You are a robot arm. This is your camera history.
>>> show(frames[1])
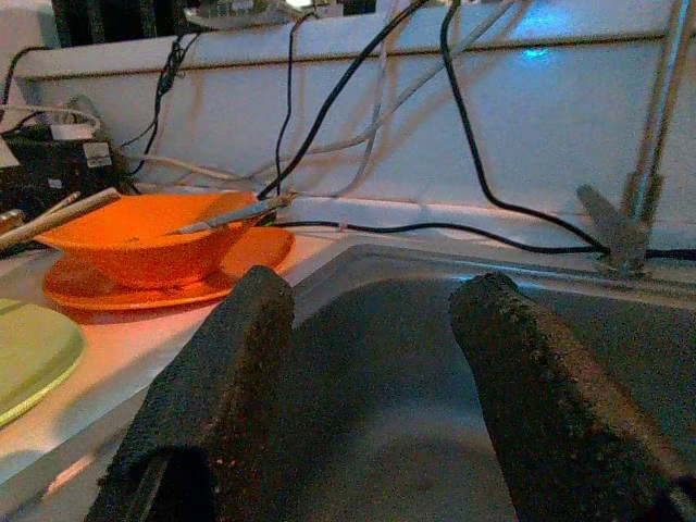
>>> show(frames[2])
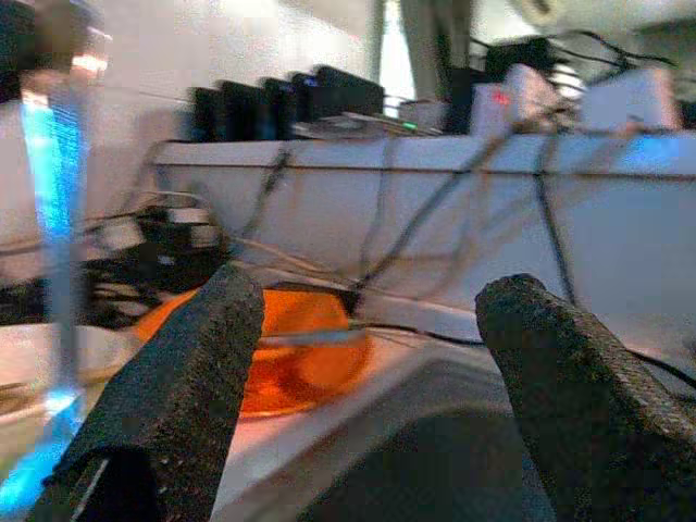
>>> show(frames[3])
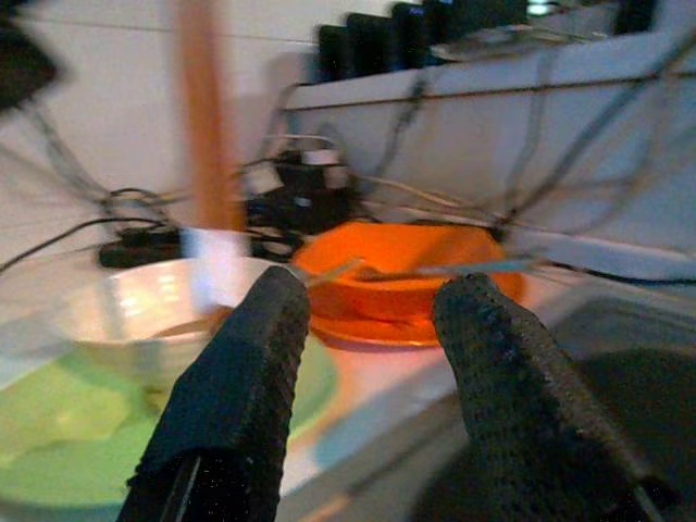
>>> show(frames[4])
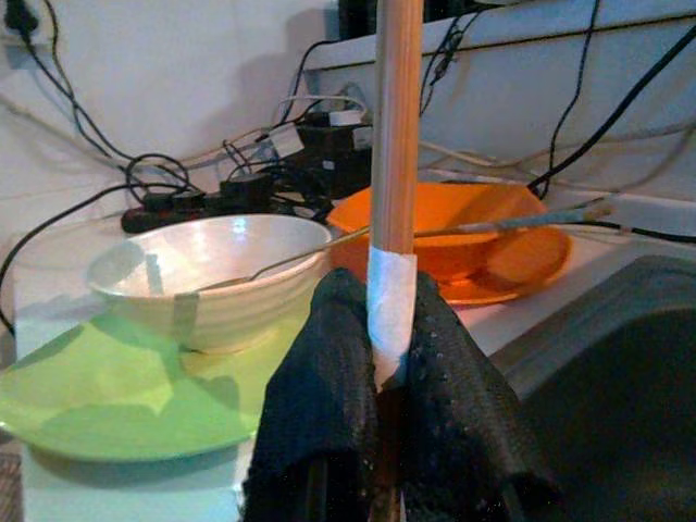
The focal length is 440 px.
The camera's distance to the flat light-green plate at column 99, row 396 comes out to 245 mm.
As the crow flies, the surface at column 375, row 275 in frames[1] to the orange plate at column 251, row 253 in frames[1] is 116 mm.
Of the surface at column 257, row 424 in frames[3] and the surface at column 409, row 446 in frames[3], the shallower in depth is the surface at column 257, row 424 in frames[3].
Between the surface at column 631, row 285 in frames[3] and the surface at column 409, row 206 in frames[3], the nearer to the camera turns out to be the surface at column 631, row 285 in frames[3].
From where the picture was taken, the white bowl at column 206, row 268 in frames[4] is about 337 mm away.
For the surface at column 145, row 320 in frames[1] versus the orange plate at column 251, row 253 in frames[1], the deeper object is the orange plate at column 251, row 253 in frames[1].
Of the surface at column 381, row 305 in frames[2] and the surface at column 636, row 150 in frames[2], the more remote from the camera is the surface at column 381, row 305 in frames[2].
